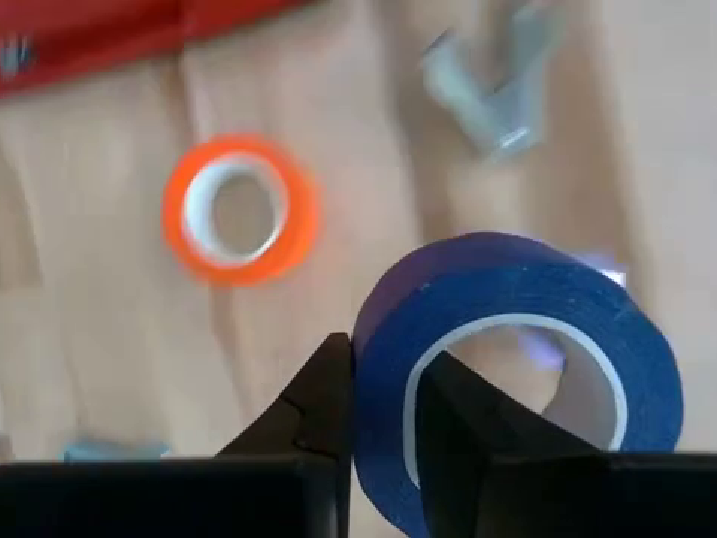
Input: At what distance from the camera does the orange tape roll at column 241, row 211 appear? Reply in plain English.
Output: I'd say 22.0 centimetres.
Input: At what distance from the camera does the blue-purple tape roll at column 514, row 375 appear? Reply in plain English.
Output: I'd say 21.2 centimetres.
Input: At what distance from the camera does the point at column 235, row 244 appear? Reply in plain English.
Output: I'd say 22.1 centimetres.
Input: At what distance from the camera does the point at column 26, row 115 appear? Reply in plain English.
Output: I'd say 22.8 centimetres.
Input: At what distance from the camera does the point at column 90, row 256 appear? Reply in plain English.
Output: I'd say 22.7 centimetres.
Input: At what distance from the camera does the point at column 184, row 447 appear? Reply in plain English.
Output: I'd say 22.6 centimetres.
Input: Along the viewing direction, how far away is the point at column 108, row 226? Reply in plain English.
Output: Roughly 22.6 centimetres from the viewpoint.
